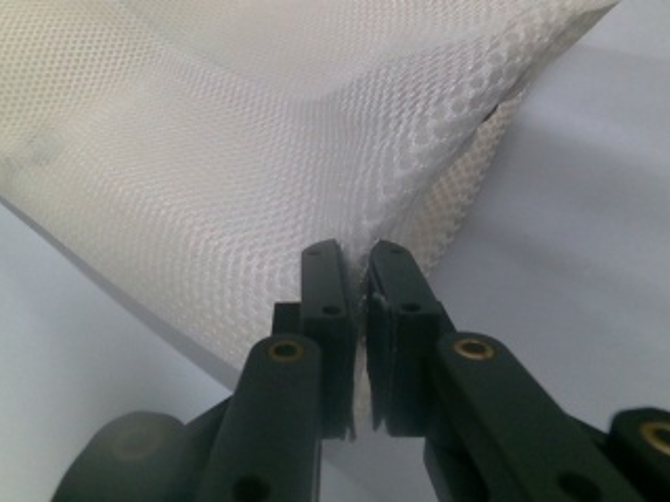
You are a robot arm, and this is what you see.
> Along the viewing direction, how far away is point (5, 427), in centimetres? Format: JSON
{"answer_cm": 16.0}
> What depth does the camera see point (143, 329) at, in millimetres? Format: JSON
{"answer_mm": 173}
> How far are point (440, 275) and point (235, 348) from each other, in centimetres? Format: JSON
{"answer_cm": 8.0}
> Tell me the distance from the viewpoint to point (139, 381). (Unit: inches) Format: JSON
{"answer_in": 6.3}
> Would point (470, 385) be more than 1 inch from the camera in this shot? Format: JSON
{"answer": true}
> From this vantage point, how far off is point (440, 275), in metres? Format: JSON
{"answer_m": 0.172}
